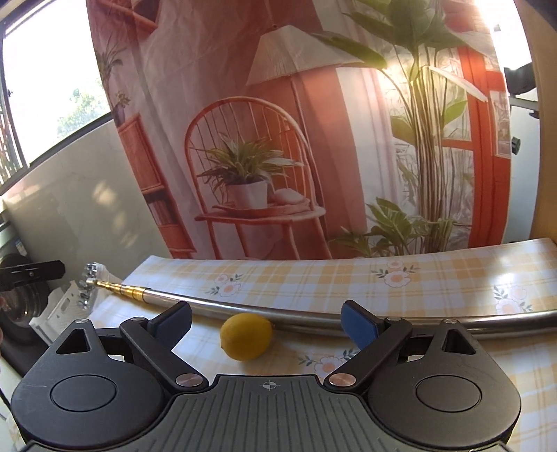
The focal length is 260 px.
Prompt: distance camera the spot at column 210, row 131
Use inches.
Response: Around 27.0 in

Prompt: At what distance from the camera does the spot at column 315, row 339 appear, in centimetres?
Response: Around 29.2 cm

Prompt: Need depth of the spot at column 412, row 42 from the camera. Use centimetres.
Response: Around 34.2 cm

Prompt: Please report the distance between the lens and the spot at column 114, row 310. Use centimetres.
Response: Around 46.4 cm

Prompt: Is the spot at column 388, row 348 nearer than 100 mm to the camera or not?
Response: Yes

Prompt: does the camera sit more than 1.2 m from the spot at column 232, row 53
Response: No

